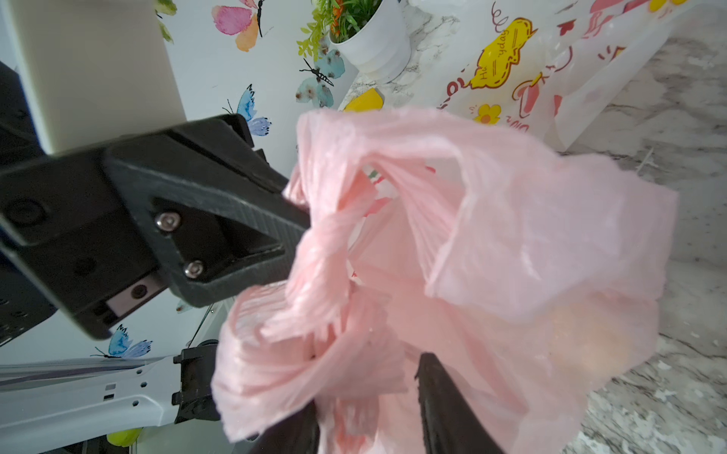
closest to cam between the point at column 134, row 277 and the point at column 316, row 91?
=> point at column 134, row 277
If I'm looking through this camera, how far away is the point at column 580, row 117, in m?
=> 0.250
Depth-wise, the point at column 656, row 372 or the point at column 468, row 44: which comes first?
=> point at column 656, row 372
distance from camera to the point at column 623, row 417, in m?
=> 0.204
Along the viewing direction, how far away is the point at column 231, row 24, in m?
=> 0.463
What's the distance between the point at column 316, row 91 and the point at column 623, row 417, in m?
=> 0.675
